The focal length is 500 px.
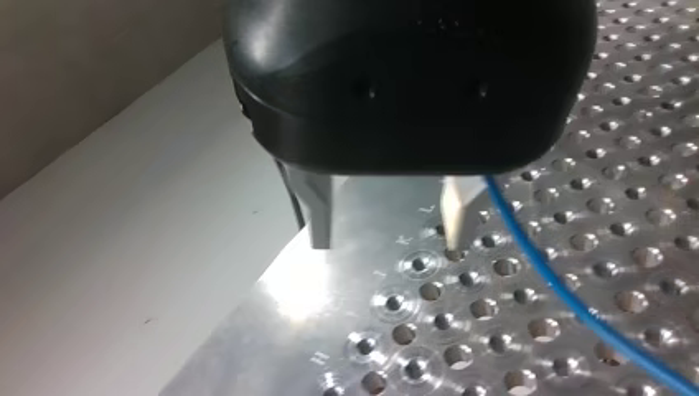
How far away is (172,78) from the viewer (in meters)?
2.372

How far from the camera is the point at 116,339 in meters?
1.178

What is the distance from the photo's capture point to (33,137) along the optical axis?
6.401 ft

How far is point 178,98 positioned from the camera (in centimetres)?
216.3

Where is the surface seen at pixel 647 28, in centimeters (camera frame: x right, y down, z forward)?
(15.5, -9.8, 26.7)

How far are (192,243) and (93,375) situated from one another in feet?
1.326

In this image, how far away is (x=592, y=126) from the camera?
222 millimetres

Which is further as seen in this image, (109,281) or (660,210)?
(109,281)

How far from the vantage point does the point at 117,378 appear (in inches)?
42.76

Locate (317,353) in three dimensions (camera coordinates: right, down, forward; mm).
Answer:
(-13, 49, 176)

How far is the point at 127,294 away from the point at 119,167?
2.374ft

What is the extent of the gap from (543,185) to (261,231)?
117.9 centimetres

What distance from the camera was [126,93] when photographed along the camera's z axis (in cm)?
223.5

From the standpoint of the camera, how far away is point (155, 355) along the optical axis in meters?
1.106

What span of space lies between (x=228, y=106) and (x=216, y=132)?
0.187 metres

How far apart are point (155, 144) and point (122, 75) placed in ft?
1.727

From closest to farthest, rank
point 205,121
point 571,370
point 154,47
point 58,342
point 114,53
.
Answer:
point 571,370, point 58,342, point 205,121, point 114,53, point 154,47

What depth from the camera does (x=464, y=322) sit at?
0.554 ft

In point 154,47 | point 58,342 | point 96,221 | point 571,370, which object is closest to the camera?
point 571,370

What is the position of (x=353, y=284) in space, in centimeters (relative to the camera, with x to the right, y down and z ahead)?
(-0.1, 2.8, 19.4)

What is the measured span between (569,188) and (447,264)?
5.9cm

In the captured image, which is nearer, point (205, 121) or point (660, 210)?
point (660, 210)

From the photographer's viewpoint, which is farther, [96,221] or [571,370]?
[96,221]
